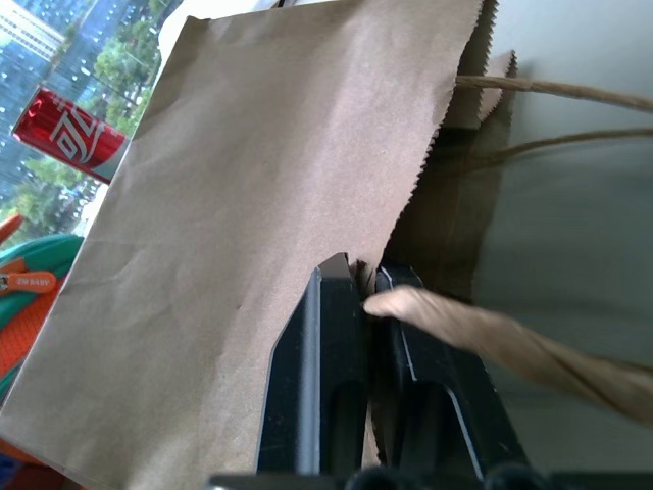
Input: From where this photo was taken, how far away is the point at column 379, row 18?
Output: 139 millimetres
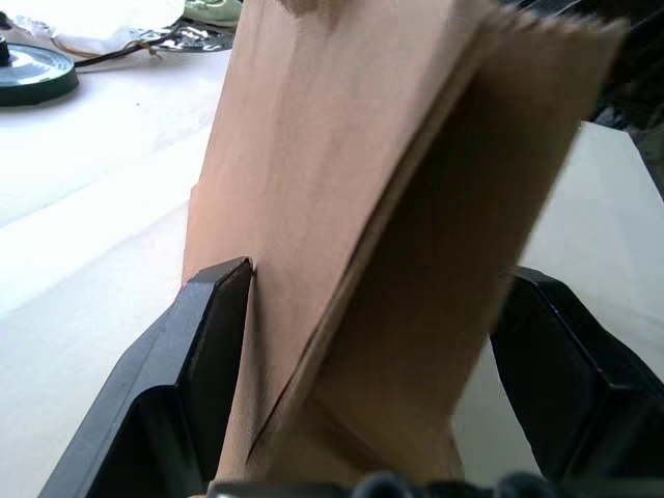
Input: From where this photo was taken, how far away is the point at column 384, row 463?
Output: 81 millimetres
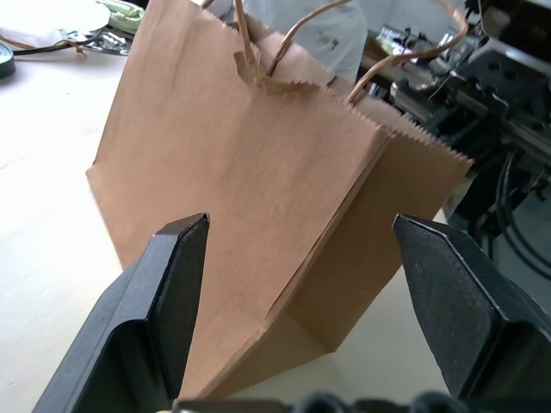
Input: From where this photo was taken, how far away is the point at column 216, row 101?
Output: 165 millimetres
